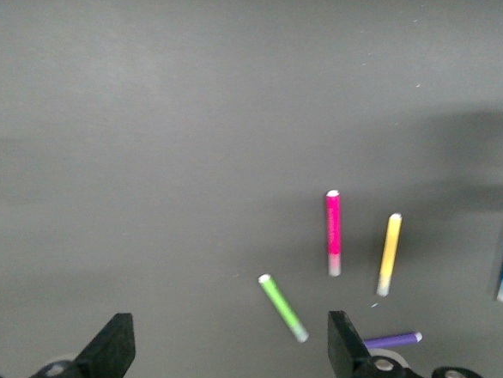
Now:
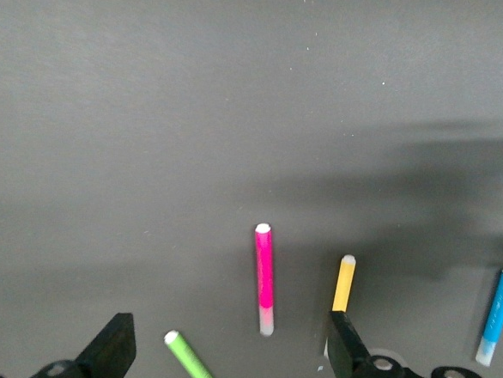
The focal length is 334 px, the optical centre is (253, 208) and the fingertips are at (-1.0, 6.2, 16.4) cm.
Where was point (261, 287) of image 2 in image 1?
[331, 238]
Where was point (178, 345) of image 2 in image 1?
[270, 285]
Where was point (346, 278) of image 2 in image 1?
[393, 232]
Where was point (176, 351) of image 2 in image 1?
[268, 290]
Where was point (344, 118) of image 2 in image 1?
[390, 111]
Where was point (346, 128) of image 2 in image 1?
[392, 119]
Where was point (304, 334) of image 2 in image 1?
[363, 275]
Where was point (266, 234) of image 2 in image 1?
[335, 198]
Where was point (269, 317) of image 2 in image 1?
[336, 262]
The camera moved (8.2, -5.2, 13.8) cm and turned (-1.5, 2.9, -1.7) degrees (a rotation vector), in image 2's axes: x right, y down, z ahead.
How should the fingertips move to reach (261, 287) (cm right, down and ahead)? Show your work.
In image 1: (331, 238)
Lens distortion: small
Corrected for the turn = (331, 238) rotated by (1.5, -2.9, 1.7) degrees = (312, 231)
Parallax in y = 231 − 287 = -56 px
Pixels from centre = 231 − 208 = 23 px
Depth = (focal length × move down − pixels from centre × move ahead) ÷ parallax = (334 × (-5.2) − 23 × 13.8) ÷ (-56) = (-1736.8 − 317.4) ÷ (-56) = -2054.2 ÷ (-56) = 36.7 cm
Right of the camera = (x − centre x) × depth ÷ focal length = (261 − 253) × 36.7 ÷ 334 = 0.9 cm
Down from the camera = (y − centre y) × depth ÷ focal length = (287 − 208) × 36.7 ÷ 334 = 8.7 cm
Offset = (right, down, depth) − fingertips = (0.9, 8.7, 36.7) − (-1.0, 6.2, 16.4) = (1.9, 2.5, 20.3) cm
Between the fingers? no
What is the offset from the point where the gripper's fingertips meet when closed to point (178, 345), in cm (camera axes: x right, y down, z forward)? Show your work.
In image 1: (270, 285)
Lens distortion: small
Corrected for the turn = (270, 285) rotated by (1.5, -2.9, 1.7) degrees = (251, 276)
Parallax in x = 251 − 178 = 73 px
Pixels from centre = 251 − 253 = -2 px
Depth = (focal length × move right − pixels from centre × move ahead) ÷ parallax = (334 × 8.2 − (-2) × 13.8) ÷ 73 = (2738.8 − (-27.6)) ÷ 73 = 2766.4 ÷ 73 = 37.9 cm
Right of the camera ≈ -8.5 cm
Down from the camera ≈ 15.7 cm
Offset = (right, down, depth) − fingertips = (-8.5, 15.7, 37.9) − (-1.0, 6.2, 16.4) = (-7.5, 9.5, 21.5) cm
Between the fingers? no
